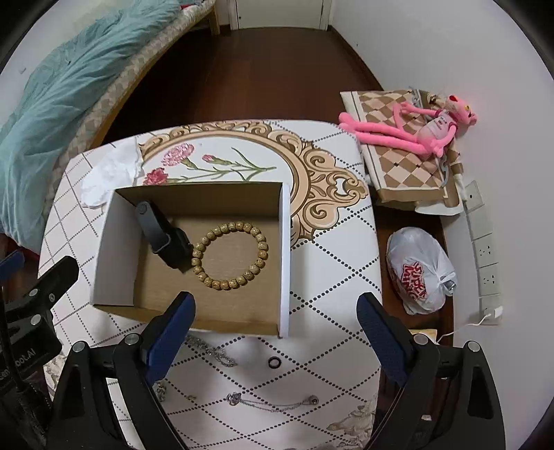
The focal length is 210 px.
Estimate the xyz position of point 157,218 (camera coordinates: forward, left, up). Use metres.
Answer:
(0.178, 0.110, 0.016)

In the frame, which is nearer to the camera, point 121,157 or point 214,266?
point 214,266

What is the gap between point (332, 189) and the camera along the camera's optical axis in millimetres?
243

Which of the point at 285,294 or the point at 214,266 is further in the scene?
the point at 214,266

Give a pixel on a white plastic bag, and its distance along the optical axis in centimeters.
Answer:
(421, 269), 48.3 centimeters

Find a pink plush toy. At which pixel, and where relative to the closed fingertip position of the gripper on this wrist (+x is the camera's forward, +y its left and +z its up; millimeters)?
(437,129), offset (317, -486, 355)

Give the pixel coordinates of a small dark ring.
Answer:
(274,362)

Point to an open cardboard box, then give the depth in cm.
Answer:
(283, 242), 15.1 cm

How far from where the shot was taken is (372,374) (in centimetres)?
18.0

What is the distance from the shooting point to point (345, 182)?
24.6 centimetres

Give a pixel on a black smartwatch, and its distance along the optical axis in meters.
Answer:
(162,235), 0.176 meters

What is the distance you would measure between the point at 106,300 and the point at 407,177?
690 millimetres

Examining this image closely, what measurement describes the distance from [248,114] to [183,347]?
3.133ft

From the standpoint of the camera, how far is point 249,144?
26.4 centimetres

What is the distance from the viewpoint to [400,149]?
540 mm

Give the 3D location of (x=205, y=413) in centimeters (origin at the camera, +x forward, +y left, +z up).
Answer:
(16.5, 7.8, -19.7)

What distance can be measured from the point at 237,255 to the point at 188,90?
1194 millimetres

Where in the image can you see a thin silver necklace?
[274, 403]

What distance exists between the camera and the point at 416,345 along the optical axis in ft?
0.203

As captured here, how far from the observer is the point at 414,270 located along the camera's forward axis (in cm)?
49.1

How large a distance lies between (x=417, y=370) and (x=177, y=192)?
20.9cm

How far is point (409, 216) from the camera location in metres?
0.703

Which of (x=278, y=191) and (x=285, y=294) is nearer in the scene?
(x=285, y=294)
